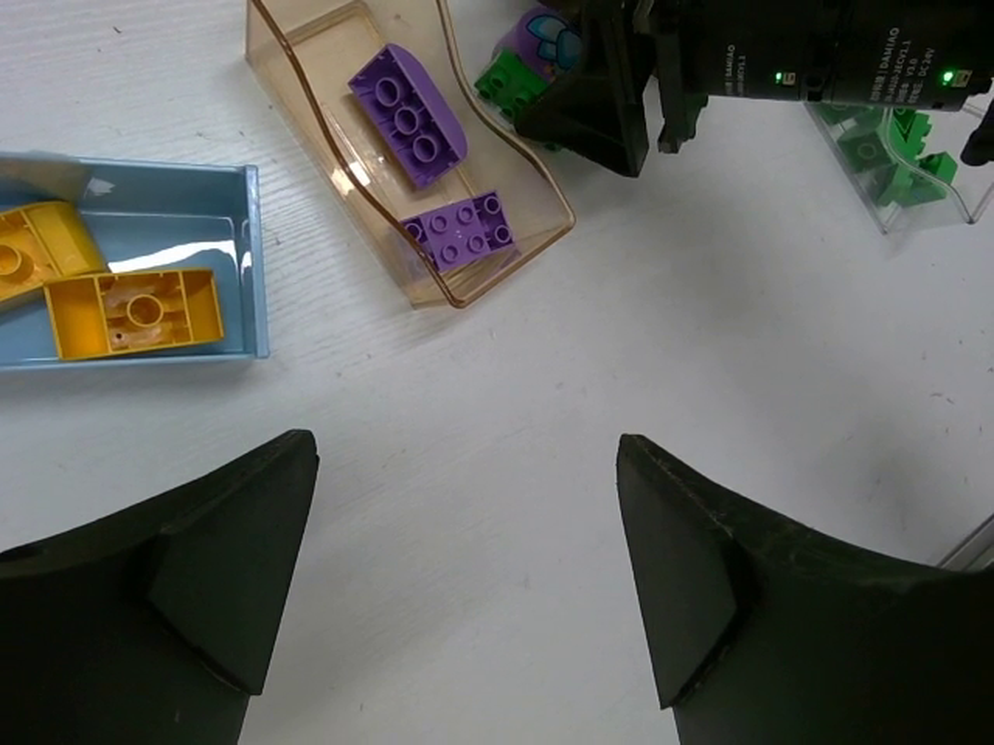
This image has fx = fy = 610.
Query: Relative to the yellow-orange lego at pixel (x=143, y=311), which way, left or right in the camera view, is the gripper's sideways misalignment?
Result: right
Query: If the wrist rolled 180 degrees so the camera is upside down, would the purple lego at pixel (x=395, y=89) show up to the left or right of the yellow-orange lego at pixel (x=143, y=311)?
Result: left
